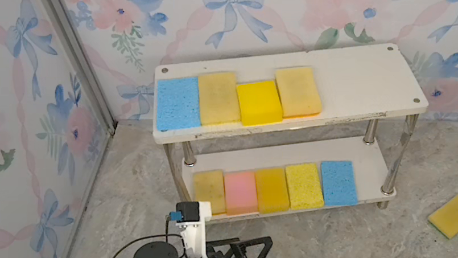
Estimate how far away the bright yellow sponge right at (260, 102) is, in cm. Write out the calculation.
Edges: (239, 105), (281, 99)
True size ≈ 7.4 cm
Apparent size = √((281 - 239)² + (105 - 99)²) = 42 px
Focal length ≈ 420 px
Depth = focal length × true size / apparent size = 420 × 7.4 / 42 = 74.0 cm
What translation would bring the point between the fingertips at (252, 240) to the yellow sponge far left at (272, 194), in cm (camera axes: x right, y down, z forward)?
2.4, -6.2, 24.9
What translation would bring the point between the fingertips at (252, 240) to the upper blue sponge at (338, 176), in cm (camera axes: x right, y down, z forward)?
17.9, -10.2, 29.4
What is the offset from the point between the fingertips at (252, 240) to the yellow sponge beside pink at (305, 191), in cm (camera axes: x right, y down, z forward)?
9.9, -6.8, 26.5
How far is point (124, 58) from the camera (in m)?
1.097
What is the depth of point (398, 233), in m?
1.013
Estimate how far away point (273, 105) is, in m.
0.747
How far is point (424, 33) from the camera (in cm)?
104.7
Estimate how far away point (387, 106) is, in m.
0.782
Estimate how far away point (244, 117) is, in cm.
73.8
